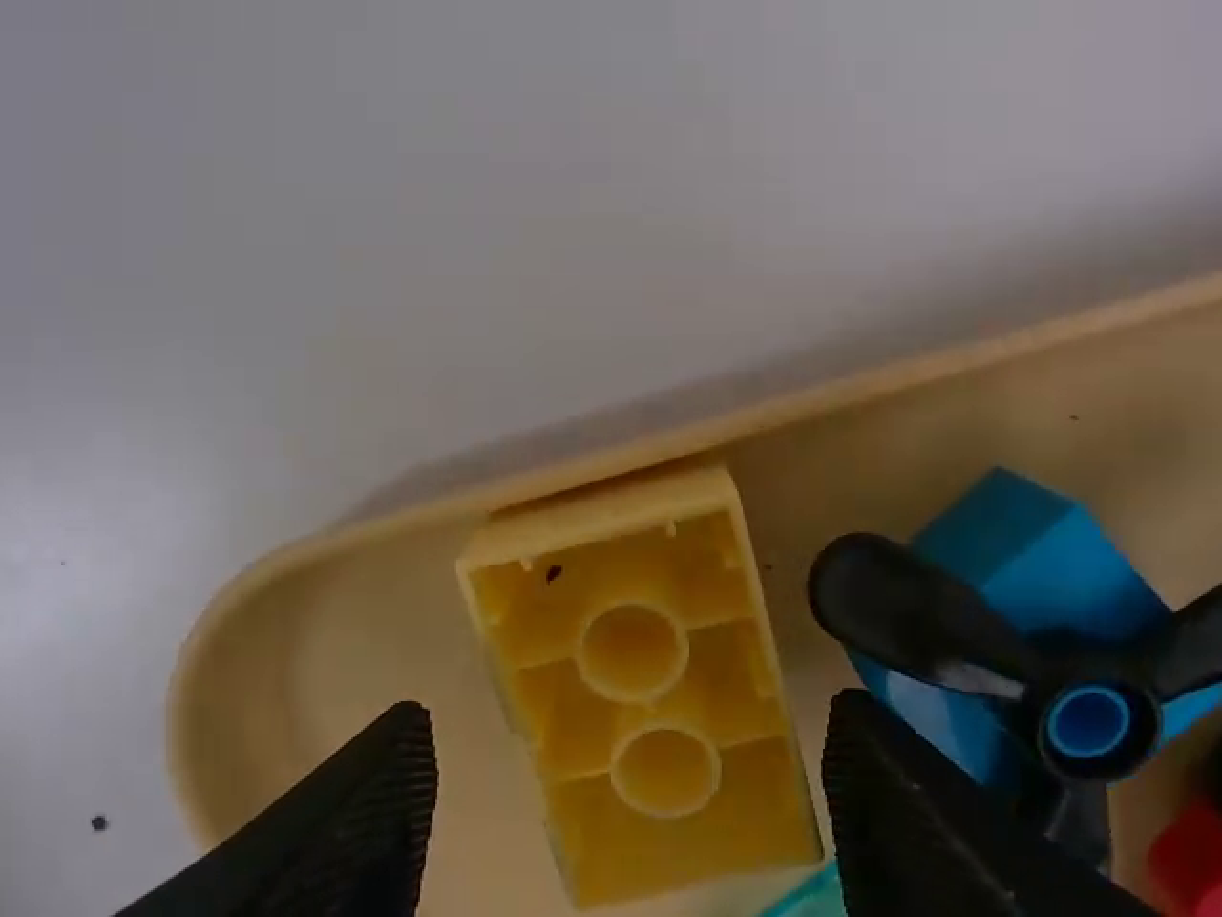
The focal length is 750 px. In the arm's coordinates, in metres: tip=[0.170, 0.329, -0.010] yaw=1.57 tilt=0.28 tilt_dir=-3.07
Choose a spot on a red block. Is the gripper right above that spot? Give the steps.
Red block: at (1192, 856)
Going straight down, the gripper lands at: (631, 736)
Gap right in the image: about 0.082 m
Gap up in the image: about -0.025 m
Image right, in the arm's axes = (cos(yaw), sin(yaw)) = (cos(1.57), sin(1.57)) = (0.001, 1.000)
Image up, in the arm's axes = (-sin(yaw), cos(yaw)) = (-1.000, 0.001)
Move = gap right * image right + gap up * image up = 0.082 * (0.001, 1.000) + (-0.025) * (-1.000, 0.001) = (0.025, 0.082) m
Target = tip + move = (0.170, 0.329) + (0.025, 0.082) = (0.195, 0.411) m
Length of the move = sqrt(0.025^2 + 0.082^2) = 0.086 m
Lined up (within 0.02 m)? 0.086 >= 0.02, so no
